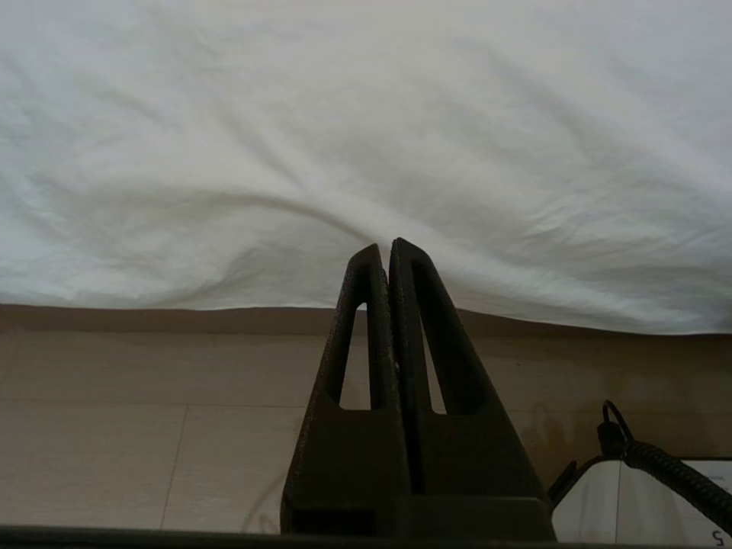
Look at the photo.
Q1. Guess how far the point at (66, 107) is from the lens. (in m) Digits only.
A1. 0.361

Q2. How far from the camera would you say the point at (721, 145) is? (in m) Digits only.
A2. 0.359

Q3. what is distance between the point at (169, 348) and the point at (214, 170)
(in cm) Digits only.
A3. 57.0

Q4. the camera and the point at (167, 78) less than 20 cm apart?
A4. No.

